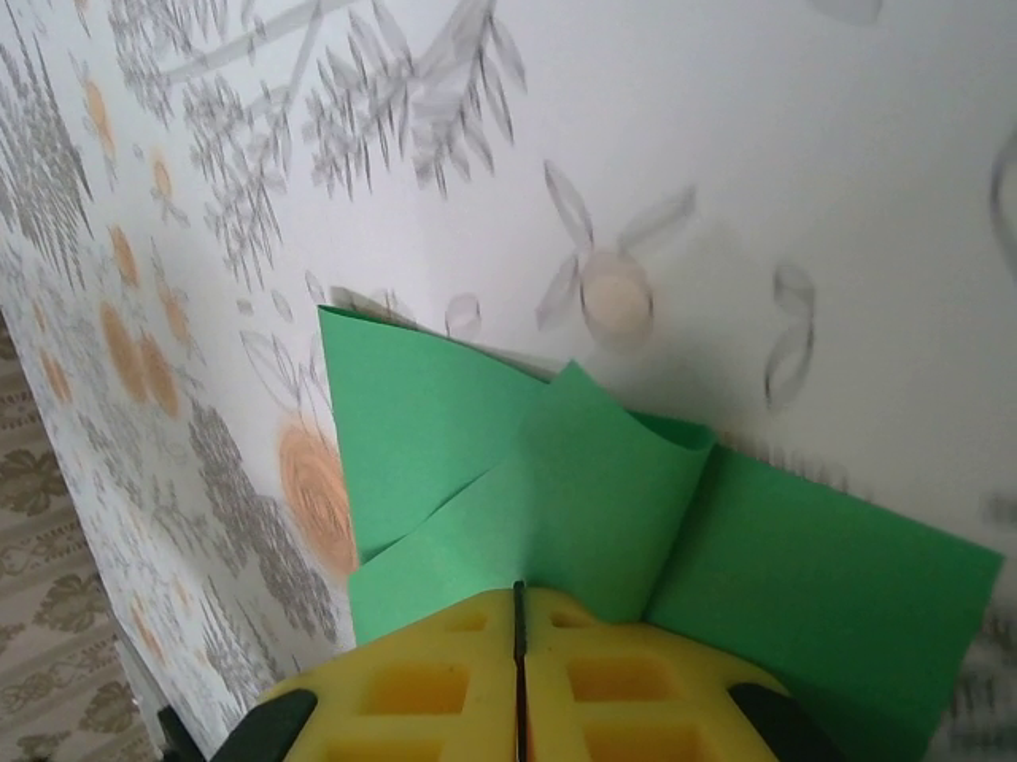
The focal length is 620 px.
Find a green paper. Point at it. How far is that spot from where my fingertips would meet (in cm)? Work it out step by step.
Where the fingertips would meet: at (521, 616), depth ≈ 9.3 cm
Green paper: at (549, 519), depth ≈ 8.0 cm
Forward = object depth - fingertip depth = 8.0 - 9.3 = -1.3 cm
Right of the fingertips ≈ 0.3 cm
Down from the fingertips ≈ -1.8 cm
Distance = √(forward² + right² + down²) = √((-1.3)² + 0.3² + (-1.8)²) = 2.2 cm
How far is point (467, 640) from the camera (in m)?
0.07
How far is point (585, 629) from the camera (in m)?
0.08
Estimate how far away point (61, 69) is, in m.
0.18
